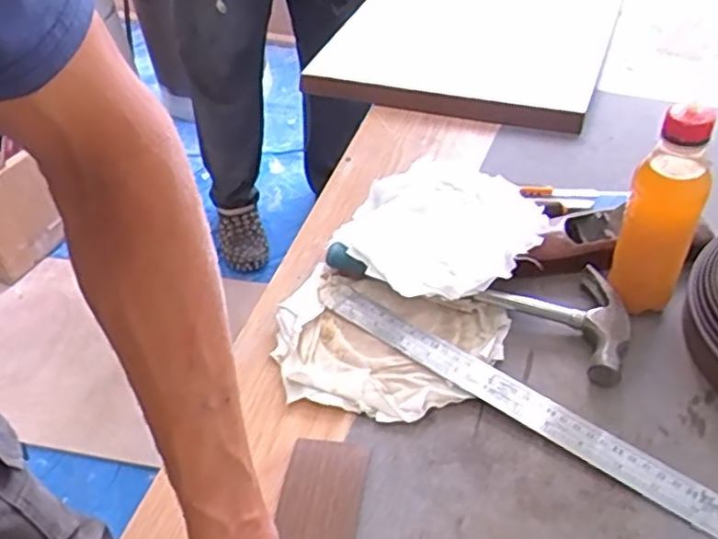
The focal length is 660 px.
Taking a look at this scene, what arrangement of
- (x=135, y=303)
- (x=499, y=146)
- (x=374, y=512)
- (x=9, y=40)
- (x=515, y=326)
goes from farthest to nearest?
(x=499, y=146) > (x=515, y=326) > (x=374, y=512) > (x=135, y=303) > (x=9, y=40)

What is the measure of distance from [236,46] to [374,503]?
38.70 inches

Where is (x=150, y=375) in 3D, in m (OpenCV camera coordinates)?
(-0.108, 0.055, 0.344)

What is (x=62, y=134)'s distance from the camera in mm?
280

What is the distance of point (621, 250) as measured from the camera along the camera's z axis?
0.546m

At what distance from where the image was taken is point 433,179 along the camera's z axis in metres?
0.649

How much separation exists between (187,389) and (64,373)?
109.3 cm

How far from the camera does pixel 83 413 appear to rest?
4.067 feet

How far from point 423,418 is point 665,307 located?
229 mm

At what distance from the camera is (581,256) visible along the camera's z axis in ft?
1.899

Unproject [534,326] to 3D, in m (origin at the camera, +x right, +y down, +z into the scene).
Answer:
(0.145, 0.047, 0.546)

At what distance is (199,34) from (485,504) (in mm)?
987

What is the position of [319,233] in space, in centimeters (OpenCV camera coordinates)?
(-3.8, -3.5, 64.4)

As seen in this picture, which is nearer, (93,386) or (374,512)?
(374,512)

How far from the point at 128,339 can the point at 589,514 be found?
1.019 feet

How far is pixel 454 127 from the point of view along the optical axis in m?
0.771

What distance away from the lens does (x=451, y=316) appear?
1.812 feet

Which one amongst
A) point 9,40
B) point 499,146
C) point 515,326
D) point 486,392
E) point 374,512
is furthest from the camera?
point 499,146

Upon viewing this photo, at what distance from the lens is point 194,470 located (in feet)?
1.164

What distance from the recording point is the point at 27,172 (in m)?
1.436

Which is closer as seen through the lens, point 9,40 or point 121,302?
point 9,40

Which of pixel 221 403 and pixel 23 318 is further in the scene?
pixel 23 318

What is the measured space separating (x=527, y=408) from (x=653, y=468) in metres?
0.091
